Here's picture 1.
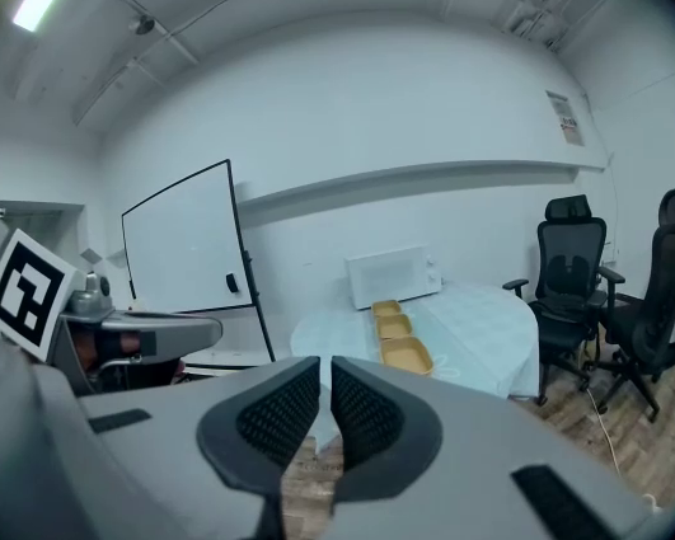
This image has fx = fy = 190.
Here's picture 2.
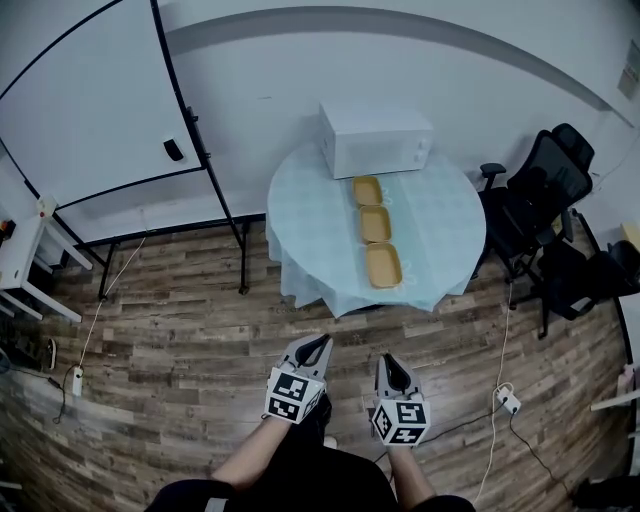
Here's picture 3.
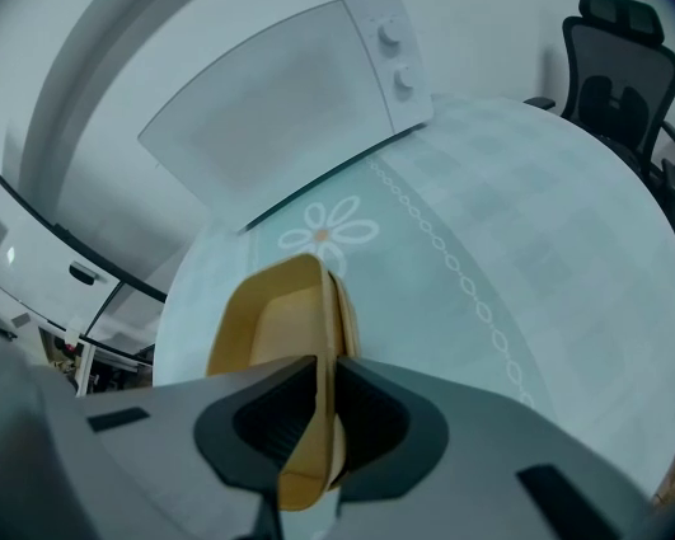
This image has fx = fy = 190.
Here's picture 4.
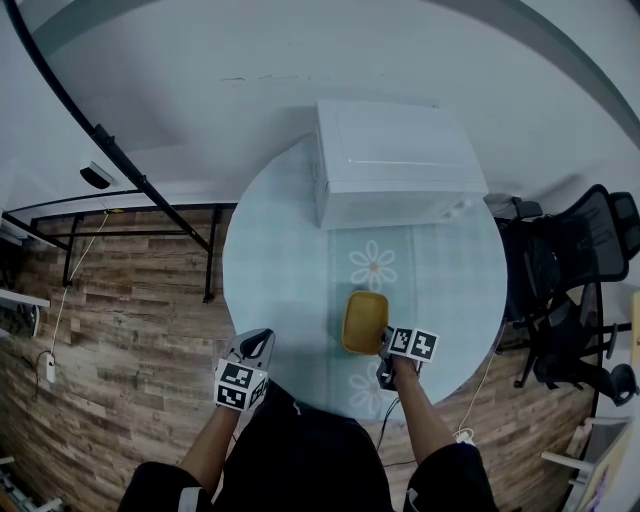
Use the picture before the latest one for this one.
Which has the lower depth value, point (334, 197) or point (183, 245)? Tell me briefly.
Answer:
Point (334, 197) is nearer.
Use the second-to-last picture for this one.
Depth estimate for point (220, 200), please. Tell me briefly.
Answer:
11.3 inches or so.
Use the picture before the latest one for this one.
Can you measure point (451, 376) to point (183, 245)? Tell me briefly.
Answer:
Estimated: 42.3 inches.
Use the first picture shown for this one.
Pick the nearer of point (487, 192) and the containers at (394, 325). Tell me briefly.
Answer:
the containers at (394, 325)
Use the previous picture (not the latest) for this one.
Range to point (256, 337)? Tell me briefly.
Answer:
Somewhere near 6.4 inches.
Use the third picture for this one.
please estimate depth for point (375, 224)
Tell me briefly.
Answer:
Point (375, 224) sits about 9.3 inches away.
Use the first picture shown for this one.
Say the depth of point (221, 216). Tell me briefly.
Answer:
Roughly 39.0 inches from the viewpoint.
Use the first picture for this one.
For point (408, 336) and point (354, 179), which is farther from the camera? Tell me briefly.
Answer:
I'd go with point (354, 179).
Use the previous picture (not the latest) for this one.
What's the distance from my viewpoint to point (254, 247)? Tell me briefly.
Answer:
12.6 inches.
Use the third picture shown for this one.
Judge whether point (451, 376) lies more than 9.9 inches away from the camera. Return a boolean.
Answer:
False
